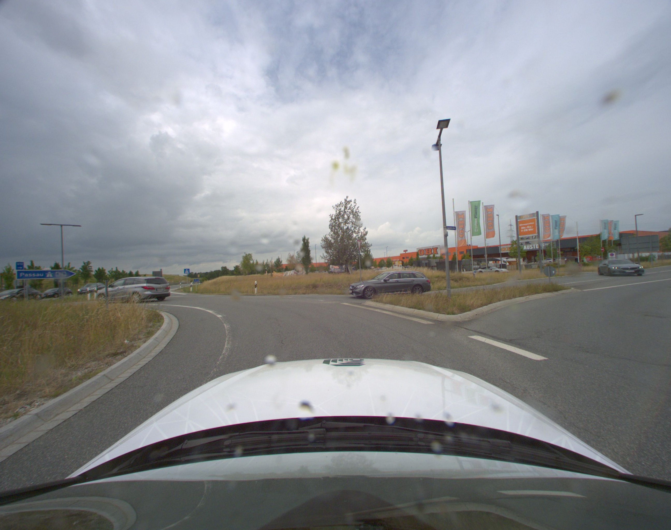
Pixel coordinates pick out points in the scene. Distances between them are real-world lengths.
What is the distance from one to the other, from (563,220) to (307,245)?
155 feet

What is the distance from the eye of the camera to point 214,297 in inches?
671

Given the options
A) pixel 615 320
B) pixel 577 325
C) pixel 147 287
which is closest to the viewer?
pixel 577 325

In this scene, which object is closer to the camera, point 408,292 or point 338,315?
point 338,315

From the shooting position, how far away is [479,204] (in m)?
31.6

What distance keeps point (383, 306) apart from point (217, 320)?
19.4ft

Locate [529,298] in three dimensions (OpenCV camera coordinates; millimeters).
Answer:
(8209, 1493, 10890)

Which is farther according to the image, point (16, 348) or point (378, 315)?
point (378, 315)

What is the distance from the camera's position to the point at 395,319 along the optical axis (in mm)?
7238

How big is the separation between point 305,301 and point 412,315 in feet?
20.8

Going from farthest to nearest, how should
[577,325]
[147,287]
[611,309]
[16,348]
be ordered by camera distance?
[147,287], [611,309], [577,325], [16,348]

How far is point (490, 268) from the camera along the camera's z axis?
36.9 metres

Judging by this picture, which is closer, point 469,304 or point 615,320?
point 615,320

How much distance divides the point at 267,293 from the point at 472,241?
2645 cm

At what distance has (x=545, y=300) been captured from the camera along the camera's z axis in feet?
34.4

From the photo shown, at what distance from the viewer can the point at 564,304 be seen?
9415mm

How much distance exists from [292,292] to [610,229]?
7544cm

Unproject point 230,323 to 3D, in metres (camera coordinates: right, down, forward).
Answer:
(-3.29, 1.77, 7.53)

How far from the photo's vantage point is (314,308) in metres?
10.00

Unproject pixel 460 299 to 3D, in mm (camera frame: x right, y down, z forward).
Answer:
(4417, 1297, 9195)

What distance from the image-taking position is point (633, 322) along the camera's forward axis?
6.37 m

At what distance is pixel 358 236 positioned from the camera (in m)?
33.7

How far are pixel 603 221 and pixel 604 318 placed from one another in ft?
232
